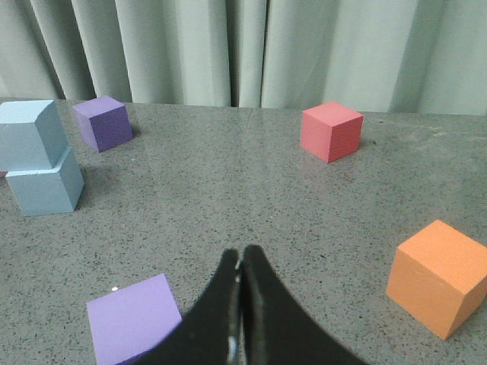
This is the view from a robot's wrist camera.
> After the wrist spins the camera half a turn around its viewing axis, where would the pale blue block at (x=42, y=192) be relative to the red cube at (x=332, y=125): right or left?
right
> If the wrist camera were aimed at the pale blue block at (x=42, y=192), which way should it pan to aim at the orange cube at (x=438, y=273), left or right?
right
> If the orange cube at (x=438, y=273) were packed so it is in the same image column as the red cube at (x=332, y=125), would that mean pushing it right?
no
